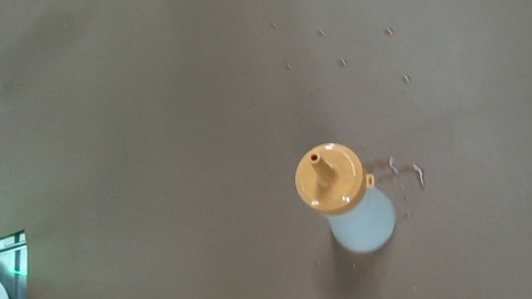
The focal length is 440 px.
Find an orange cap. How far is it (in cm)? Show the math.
Pixel: (331, 179)
Endpoints: (306, 153), (357, 204)
Size in the image = √((357 - 306)² + (204 - 153)²) = 72 px
Real size ≈ 5.6 cm
Distance from the camera = focal length × real size / size in the image = 440 × 5.6 / 72 = 34.2 cm
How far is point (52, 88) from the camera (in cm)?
64.8
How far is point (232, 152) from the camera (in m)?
0.544
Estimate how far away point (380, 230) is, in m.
0.447
